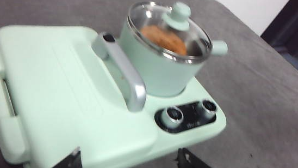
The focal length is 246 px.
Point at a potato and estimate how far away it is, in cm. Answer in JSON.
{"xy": [163, 39], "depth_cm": 41.1}
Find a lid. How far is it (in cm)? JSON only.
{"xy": [179, 18], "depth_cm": 39.6}
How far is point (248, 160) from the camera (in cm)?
48.6
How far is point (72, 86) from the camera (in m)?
0.337
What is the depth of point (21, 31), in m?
0.376
